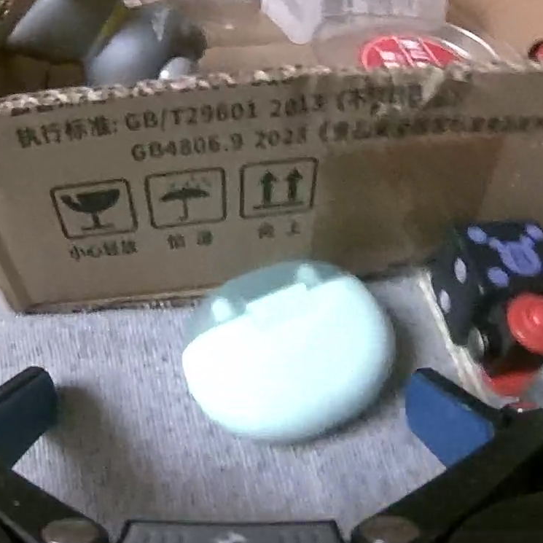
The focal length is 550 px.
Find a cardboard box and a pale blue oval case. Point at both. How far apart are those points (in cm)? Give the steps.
Cardboard box: at (149, 191), depth ~ 13.5 cm
Pale blue oval case: at (291, 348), depth ~ 13.9 cm
Difference in the image plane ~ 5.4 cm
Depth difference = 13.9 - 13.5 = 0.4 cm
Total distance = sqrt(difference in the image plane**2 + depth difference**2) = sqrt(5.4**2 + 0.4**2) = 5.4 cm
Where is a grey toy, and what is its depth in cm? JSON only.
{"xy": [80, 20], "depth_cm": 15.8}
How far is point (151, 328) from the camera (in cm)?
16.4
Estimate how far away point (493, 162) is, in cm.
14.4
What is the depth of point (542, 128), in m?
0.14
